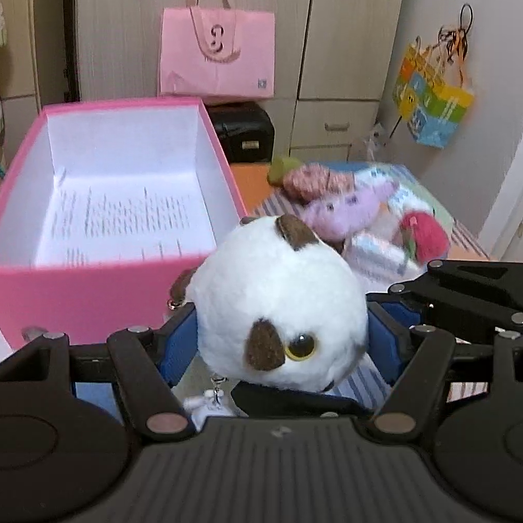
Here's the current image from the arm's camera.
Q1. To make the tissue pack's bounding box enclose the round white plush toy as well, do you extend it on the right or left side?
A1. Left

Q2. Picture a shutter sliding up over the image from the bottom. Which gets covered first: the purple plush at [342, 212] or the round white plush toy?
A2. The round white plush toy

Q3. Would a block dropped immediately to the image-right of the round white plush toy crowd the space between the round white plush toy and the tissue pack?
A3. Yes

Q4. Claim one: the purple plush at [342, 212] sits left of the red fuzzy plush at [425, 235]. Claim two: the purple plush at [342, 212] sits right of the red fuzzy plush at [425, 235]. Which claim is false, the second claim or the first claim?
A4. The second claim

Q5. Moving straight at a fixed speed, which of the round white plush toy or the tissue pack would take the camera more seconds to touch?
A5. The tissue pack

